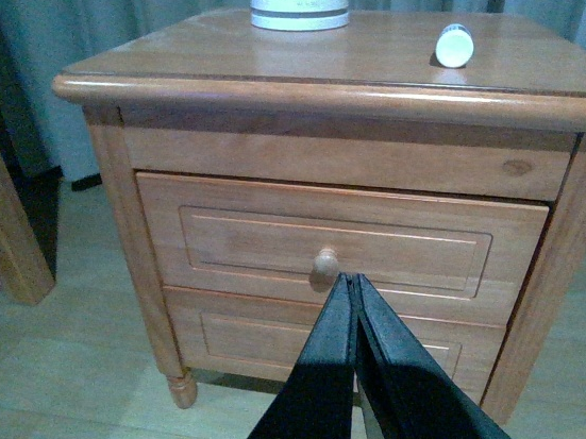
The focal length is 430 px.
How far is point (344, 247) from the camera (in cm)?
40.8
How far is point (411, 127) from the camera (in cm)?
33.4
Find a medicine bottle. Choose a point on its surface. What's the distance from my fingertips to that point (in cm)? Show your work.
Where the fingertips would meet: at (347, 289), depth ≈ 10.0 cm
Medicine bottle: at (454, 46), depth ≈ 35.4 cm
Forward = object depth - fingertip depth = 35.4 - 10.0 = 25.4 cm
Right of the fingertips ≈ 11.0 cm
Down from the fingertips ≈ -14.7 cm
Straight-line distance = √(forward² + right² + down²) = √(25.4² + 11.0² + (-14.7)²) = 31.3 cm
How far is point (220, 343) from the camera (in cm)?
52.2
